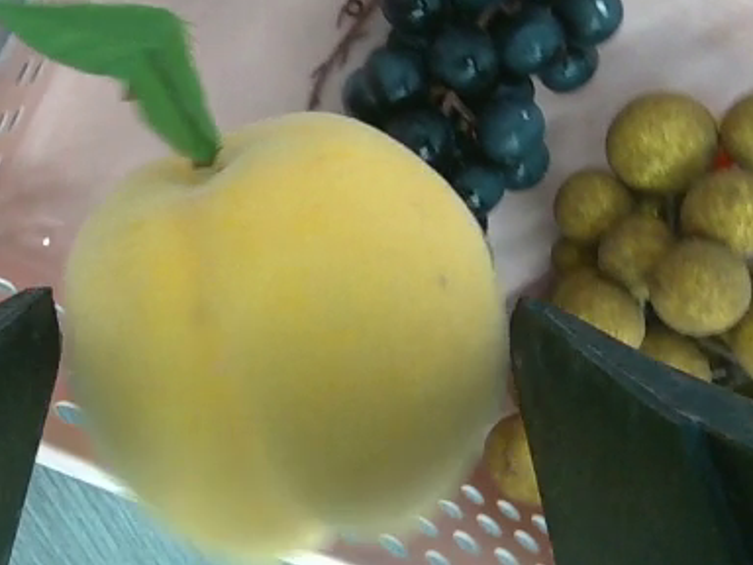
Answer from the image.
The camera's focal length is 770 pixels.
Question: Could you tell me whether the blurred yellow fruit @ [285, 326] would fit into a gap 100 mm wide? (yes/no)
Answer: Yes

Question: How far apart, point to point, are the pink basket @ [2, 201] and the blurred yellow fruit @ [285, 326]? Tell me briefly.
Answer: Looks like 139 mm.

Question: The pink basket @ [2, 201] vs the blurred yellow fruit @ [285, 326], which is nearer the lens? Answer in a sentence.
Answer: The blurred yellow fruit is closer.

